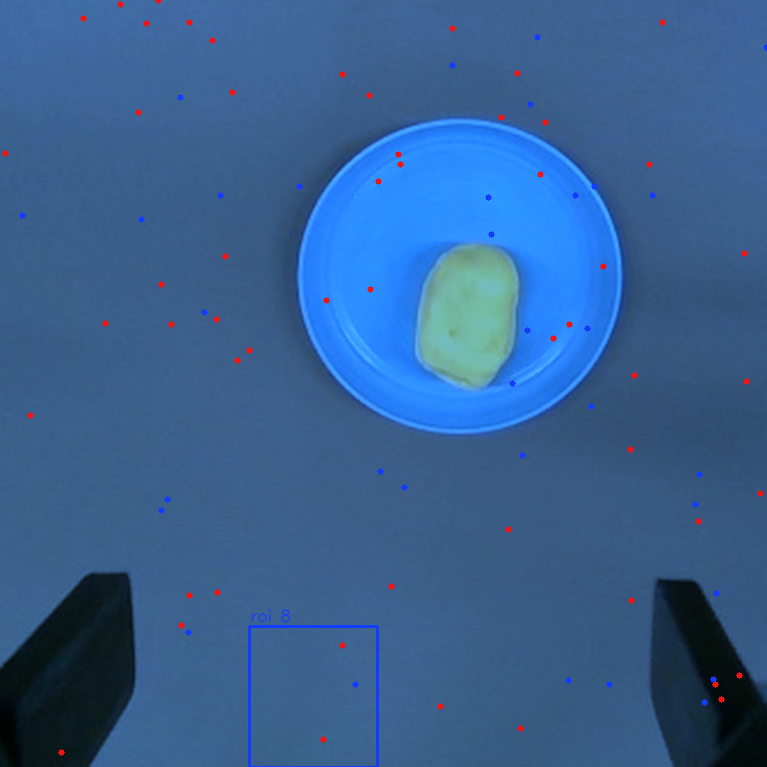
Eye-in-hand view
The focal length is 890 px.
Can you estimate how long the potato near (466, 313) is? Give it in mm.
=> 84 mm.
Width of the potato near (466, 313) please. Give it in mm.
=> 58 mm.
